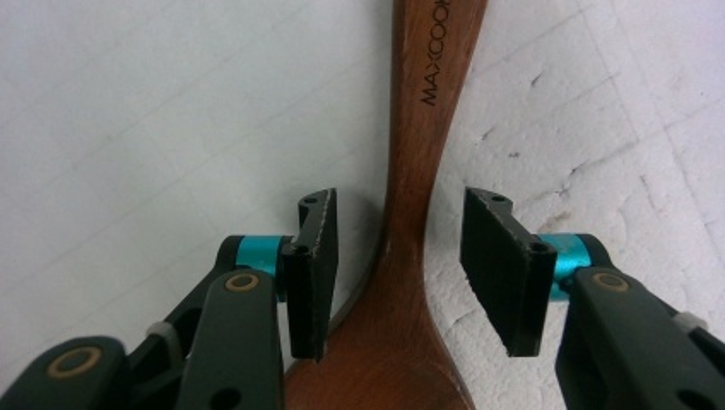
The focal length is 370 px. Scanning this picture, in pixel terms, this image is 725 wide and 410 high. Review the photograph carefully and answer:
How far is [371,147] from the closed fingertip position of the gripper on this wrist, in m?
0.025

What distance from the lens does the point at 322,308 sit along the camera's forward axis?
71 mm

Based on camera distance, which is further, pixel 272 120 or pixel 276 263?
pixel 272 120

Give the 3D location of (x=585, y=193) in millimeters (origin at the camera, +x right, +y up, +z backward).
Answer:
(66, 3, -109)

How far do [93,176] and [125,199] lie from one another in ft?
0.035

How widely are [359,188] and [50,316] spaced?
106 mm

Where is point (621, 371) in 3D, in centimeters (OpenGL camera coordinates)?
(3.5, -2.3, -5.0)

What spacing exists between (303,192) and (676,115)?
108 millimetres

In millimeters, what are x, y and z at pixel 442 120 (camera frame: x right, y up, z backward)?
(18, 19, -82)

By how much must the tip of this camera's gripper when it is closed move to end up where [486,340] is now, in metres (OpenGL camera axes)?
(0.031, -0.037, -0.007)

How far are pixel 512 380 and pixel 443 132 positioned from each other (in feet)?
0.295

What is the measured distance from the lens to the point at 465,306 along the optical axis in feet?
0.384

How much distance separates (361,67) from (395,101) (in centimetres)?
2.1

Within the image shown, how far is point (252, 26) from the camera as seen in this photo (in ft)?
0.314

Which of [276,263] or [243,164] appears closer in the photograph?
[276,263]

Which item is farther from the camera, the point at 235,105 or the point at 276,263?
the point at 235,105

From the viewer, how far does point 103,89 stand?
0.328ft

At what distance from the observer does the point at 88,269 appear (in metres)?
0.112

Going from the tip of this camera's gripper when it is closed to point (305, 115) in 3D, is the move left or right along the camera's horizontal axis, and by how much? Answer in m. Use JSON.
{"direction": "left", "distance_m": 0.024}

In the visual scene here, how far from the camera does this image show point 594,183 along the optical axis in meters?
0.108

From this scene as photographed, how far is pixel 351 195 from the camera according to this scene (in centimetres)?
10.7

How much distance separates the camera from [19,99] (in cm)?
10.1

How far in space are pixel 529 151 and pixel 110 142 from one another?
118mm

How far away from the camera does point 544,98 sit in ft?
0.338

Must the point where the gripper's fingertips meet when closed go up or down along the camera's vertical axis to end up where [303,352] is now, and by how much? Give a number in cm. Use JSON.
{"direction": "down", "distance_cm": 2.1}
